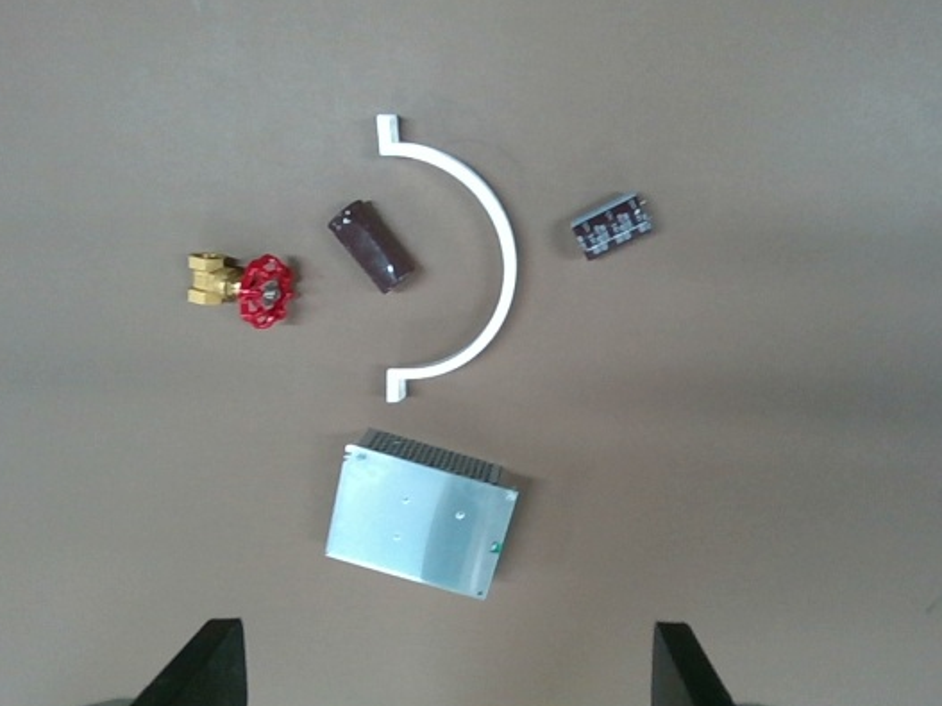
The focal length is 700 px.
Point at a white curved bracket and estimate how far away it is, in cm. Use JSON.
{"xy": [385, 122], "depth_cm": 44.6}
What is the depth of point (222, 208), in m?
0.497
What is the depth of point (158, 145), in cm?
48.7
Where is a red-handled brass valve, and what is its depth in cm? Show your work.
Pixel: (261, 286)
Edge pixels: (190, 289), (294, 292)
Span in pixels = √((294 - 190)² + (292 - 289)²) = 104 px
Physical span ≈ 7.4 cm
Depth = focal length · physical span / span in pixels = 700 · 7.4 / 104 = 49.8 cm
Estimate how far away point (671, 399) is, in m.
0.512
